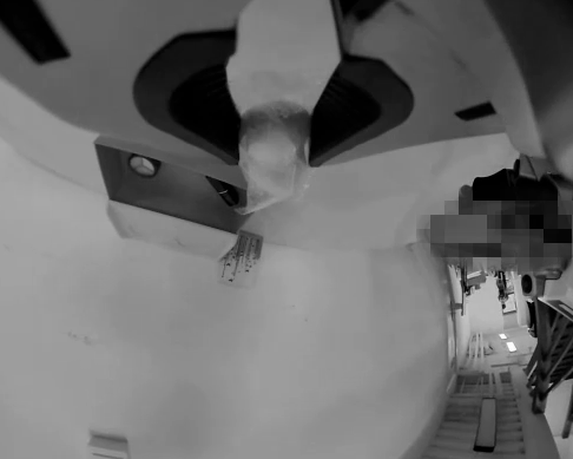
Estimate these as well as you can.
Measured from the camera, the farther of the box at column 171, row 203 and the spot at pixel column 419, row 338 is the spot at pixel column 419, row 338.
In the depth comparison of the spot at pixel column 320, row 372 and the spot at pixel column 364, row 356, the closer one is the spot at pixel column 320, row 372.
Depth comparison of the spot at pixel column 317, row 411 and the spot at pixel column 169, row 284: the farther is the spot at pixel column 317, row 411.
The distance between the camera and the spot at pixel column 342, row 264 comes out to 27 in.
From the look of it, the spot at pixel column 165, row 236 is 13 in from the camera.
